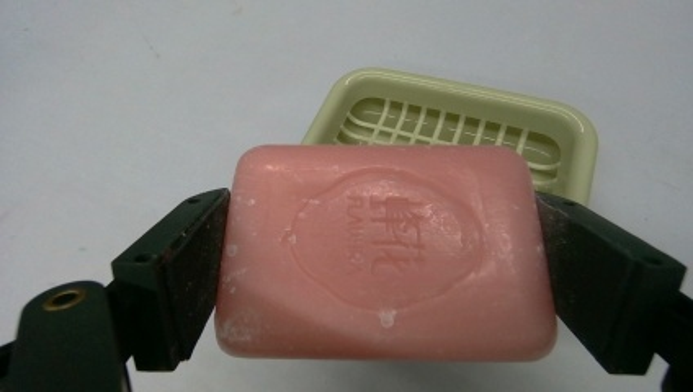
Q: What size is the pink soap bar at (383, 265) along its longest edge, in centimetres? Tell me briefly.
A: The estimated length of the pink soap bar at (383, 265) is 7.4 centimetres.
